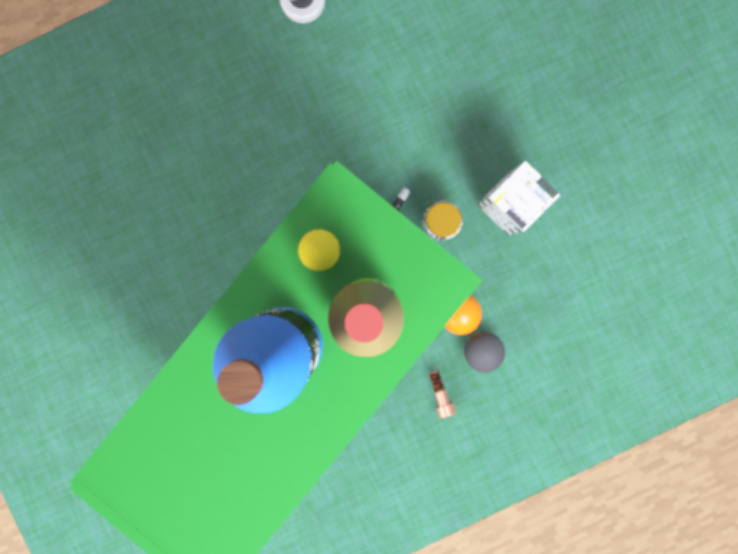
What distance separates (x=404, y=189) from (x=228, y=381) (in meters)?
0.997

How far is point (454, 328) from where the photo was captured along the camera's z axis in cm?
159.4

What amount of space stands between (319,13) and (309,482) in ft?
3.005

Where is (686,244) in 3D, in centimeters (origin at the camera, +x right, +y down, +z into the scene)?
(52.9, -5.4, 163.9)

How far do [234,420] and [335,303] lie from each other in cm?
22.1

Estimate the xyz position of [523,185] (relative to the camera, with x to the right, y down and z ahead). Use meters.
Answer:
(0.228, -0.134, 1.445)

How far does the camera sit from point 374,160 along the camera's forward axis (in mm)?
1646

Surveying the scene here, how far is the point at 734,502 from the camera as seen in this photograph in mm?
2528

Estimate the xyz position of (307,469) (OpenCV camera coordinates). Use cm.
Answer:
(-6.0, 19.0, 97.4)

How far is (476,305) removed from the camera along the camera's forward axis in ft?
5.236

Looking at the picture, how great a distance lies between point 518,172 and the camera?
1.445 metres

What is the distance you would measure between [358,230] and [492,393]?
0.752 metres

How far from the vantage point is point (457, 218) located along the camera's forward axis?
1545mm

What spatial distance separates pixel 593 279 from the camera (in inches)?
64.67

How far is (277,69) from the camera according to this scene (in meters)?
1.646

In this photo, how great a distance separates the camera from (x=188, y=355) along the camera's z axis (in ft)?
3.196

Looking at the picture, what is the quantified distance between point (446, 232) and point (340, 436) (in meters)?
0.633
